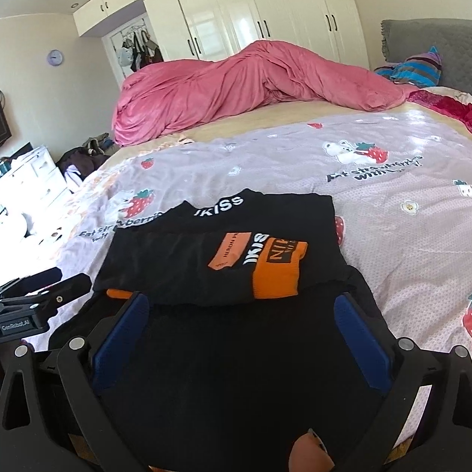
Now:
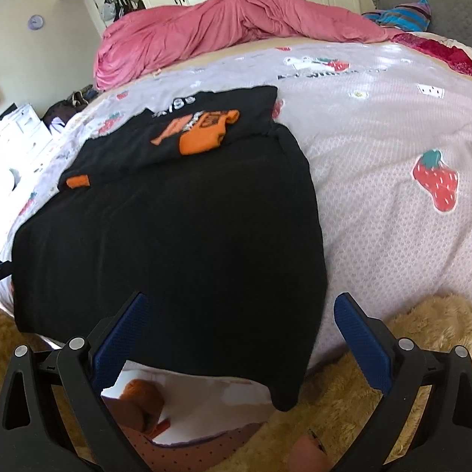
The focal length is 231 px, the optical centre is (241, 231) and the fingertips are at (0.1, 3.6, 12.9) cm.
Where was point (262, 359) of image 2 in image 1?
out of view
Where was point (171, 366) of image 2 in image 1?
out of view
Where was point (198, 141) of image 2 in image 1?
[273, 284]
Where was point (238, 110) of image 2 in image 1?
[306, 241]
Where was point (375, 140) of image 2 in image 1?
[436, 286]
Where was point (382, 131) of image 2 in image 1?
[437, 264]
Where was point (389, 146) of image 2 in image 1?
[446, 291]
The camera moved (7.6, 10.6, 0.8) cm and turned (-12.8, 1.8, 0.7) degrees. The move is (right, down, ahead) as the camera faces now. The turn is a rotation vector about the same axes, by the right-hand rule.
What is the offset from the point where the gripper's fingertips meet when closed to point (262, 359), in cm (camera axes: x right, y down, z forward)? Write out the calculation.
In image 1: out of view, so can't triangulate
Estimated depth: about 13.8 cm
Right of the camera: about 1.4 cm
Down from the camera: about 8.7 cm
From the fingertips = (right, down, depth) - fingertips = (1.4, 8.7, 13.8) - (0.1, 3.6, 12.9) = (1.3, 5.1, 0.9) cm
Between the fingers? no
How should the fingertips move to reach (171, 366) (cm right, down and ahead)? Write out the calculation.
In image 1: out of view, so can't triangulate
Estimated depth: about 15.7 cm
Right of the camera: about -5.7 cm
Down from the camera: about 11.0 cm
From the fingertips = (right, down, depth) - fingertips = (-5.7, 11.0, 15.7) - (0.1, 3.6, 12.9) = (-5.8, 7.4, 2.8) cm
Between the fingers? no
